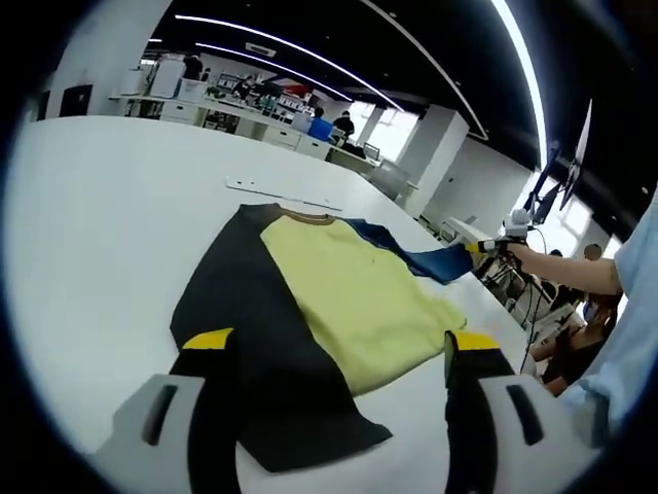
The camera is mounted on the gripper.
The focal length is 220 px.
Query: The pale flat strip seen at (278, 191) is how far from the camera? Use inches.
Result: 17.9 in.
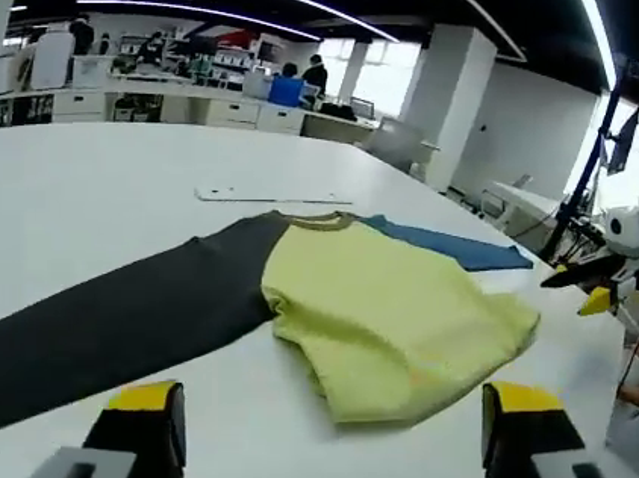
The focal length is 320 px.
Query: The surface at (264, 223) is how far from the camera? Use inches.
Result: 15.8 in.
